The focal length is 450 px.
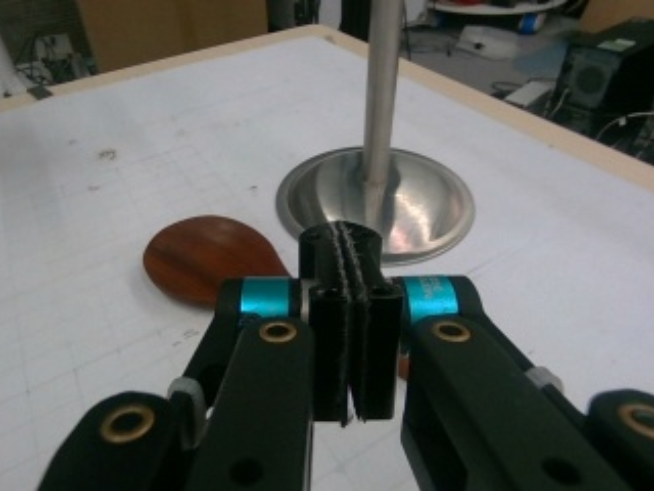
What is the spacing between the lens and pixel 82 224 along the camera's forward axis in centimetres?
32.5

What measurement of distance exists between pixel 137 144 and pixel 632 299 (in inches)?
16.06

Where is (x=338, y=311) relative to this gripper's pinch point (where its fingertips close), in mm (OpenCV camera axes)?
(2, 5, -36)

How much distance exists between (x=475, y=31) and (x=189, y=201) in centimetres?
272.1

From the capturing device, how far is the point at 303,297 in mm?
81

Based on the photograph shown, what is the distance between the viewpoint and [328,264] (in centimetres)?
8.6

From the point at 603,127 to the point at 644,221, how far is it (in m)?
1.41

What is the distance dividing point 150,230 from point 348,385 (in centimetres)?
27.7

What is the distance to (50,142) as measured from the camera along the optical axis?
1.384 ft

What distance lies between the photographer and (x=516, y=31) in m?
2.66

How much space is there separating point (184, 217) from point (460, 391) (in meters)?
0.30

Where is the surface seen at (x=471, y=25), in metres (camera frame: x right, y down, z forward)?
(0.839, -1.290, 2.670)

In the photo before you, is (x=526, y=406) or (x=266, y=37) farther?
(x=266, y=37)

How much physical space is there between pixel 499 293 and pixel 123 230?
0.857 feet

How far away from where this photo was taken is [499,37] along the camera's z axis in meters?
2.55

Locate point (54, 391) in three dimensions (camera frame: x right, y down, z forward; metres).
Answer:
(-0.143, 0.077, 0.220)

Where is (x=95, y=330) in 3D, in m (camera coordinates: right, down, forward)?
(-0.136, 0.050, 0.250)

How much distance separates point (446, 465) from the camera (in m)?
0.06

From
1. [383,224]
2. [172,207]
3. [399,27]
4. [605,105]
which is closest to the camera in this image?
[399,27]

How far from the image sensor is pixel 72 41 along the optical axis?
6.943ft

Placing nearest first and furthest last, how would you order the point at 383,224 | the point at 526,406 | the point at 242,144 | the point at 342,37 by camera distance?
the point at 526,406 → the point at 383,224 → the point at 242,144 → the point at 342,37

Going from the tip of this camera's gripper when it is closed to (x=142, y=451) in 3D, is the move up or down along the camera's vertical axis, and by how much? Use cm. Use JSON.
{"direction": "down", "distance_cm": 1.6}

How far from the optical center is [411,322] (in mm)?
79

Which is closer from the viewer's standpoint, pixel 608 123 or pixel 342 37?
pixel 342 37

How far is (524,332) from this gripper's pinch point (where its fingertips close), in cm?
18.3

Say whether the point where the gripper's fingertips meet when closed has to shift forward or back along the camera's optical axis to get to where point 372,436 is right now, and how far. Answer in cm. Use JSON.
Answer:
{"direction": "forward", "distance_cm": 9.5}

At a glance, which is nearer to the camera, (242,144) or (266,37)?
(242,144)
